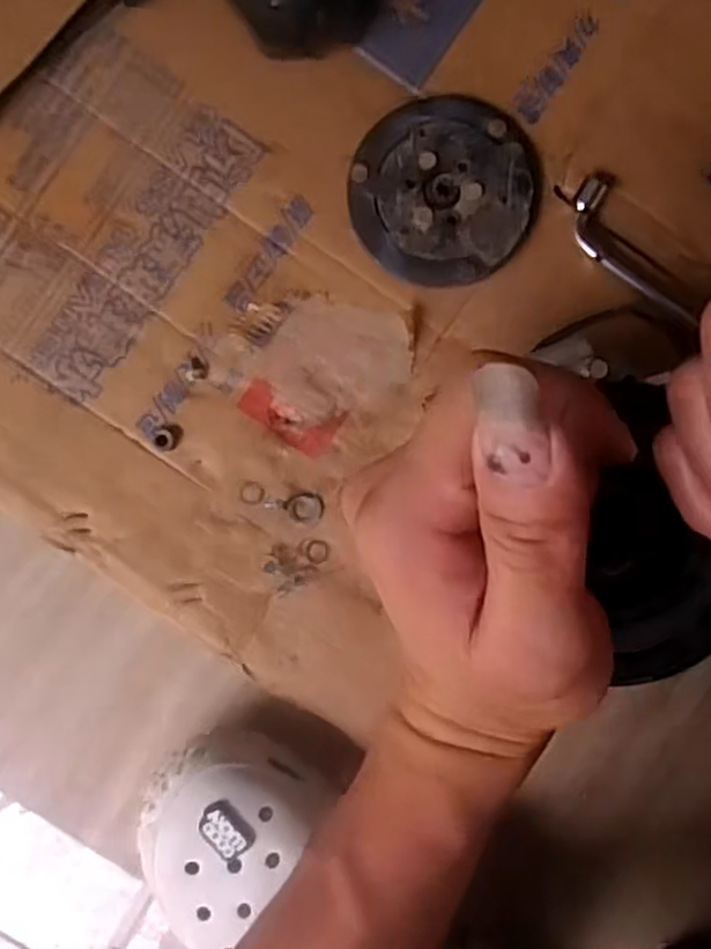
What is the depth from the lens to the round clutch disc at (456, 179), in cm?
45.1
